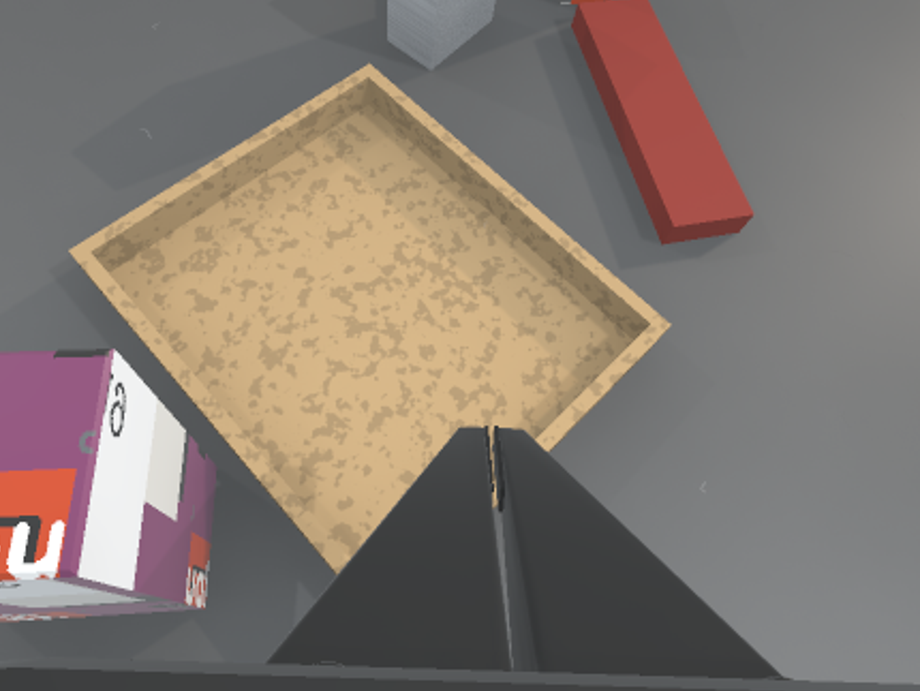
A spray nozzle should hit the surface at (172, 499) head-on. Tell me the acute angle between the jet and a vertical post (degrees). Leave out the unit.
90
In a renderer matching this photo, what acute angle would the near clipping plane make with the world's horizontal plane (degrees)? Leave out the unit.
24
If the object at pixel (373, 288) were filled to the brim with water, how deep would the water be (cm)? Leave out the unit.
1.2
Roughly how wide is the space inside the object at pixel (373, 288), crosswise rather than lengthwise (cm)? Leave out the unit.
9.3
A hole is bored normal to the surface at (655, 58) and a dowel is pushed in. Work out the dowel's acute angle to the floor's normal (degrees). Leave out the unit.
0
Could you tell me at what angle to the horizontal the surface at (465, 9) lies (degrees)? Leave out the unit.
90
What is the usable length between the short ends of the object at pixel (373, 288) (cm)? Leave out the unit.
11.0
